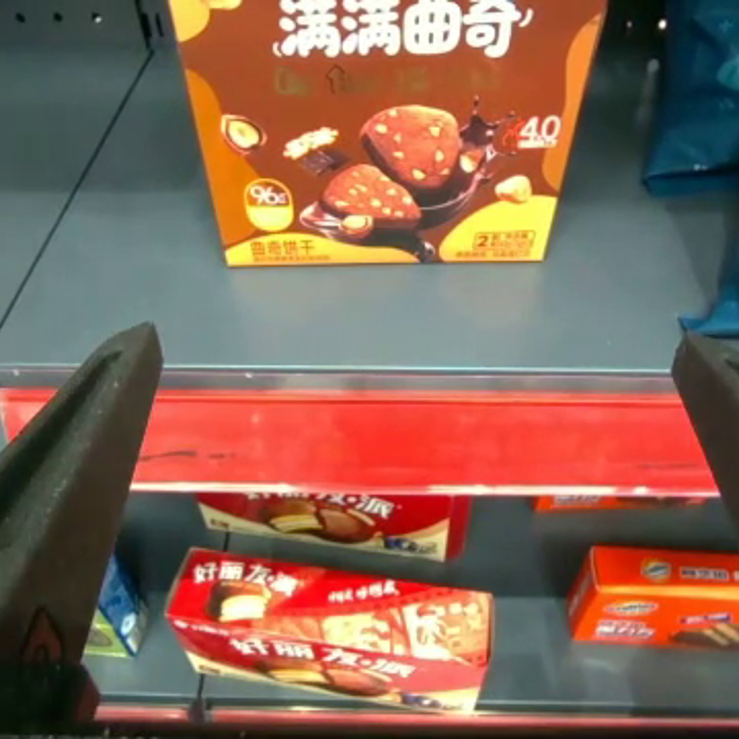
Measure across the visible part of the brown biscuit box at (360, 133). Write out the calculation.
Real size ≈ 12.8 cm
Edges: (198, 133), (573, 133)
Size in pixels = 573 − 198 = 375 px
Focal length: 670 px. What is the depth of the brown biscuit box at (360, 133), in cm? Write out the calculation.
Depth = focal length × real size / size in pixels = 670 × 12.8 / 375 = 22.9 cm
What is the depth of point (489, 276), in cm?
26.8
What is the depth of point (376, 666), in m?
0.49
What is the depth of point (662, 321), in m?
0.25
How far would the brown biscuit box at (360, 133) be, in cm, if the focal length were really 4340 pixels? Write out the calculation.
Depth = focal length × real size / size in pixels = 4340 × 12.8 / 375 = 148.1 cm
